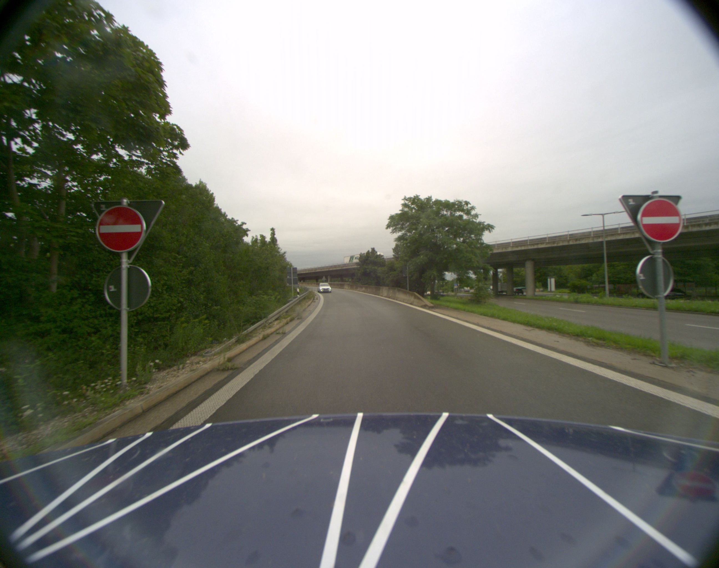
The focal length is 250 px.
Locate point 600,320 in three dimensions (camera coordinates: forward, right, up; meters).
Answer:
(12.56, 11.91, -1.69)

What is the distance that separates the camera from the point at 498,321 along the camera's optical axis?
10162 millimetres

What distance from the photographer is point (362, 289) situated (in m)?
37.5

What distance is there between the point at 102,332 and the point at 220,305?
12.6 ft

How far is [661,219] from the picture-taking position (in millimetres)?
4404

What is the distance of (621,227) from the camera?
29137 millimetres

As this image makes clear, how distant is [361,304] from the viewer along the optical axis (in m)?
18.9

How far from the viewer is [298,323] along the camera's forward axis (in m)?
11.4

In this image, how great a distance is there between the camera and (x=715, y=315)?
12375 millimetres

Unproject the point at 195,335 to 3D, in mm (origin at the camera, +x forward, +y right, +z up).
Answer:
(5951, -3906, -1144)

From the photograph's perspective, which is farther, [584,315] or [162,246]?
[584,315]

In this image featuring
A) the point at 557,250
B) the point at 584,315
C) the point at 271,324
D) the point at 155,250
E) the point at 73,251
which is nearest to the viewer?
the point at 73,251

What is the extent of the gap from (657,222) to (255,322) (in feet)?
34.6

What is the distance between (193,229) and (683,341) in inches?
612

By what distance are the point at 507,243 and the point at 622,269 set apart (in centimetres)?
5711

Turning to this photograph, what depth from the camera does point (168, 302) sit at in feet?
20.4

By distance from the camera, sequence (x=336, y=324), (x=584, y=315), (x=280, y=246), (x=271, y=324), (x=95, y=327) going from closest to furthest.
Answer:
1. (x=95, y=327)
2. (x=271, y=324)
3. (x=336, y=324)
4. (x=584, y=315)
5. (x=280, y=246)

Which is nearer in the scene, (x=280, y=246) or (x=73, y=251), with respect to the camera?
(x=73, y=251)

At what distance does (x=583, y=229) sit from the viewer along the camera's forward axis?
31.8 metres

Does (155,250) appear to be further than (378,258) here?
No

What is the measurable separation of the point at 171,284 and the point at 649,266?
336 ft

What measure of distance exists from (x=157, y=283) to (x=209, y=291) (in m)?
2.13

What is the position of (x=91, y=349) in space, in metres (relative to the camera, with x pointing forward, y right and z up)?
(3.98, -4.24, -0.99)
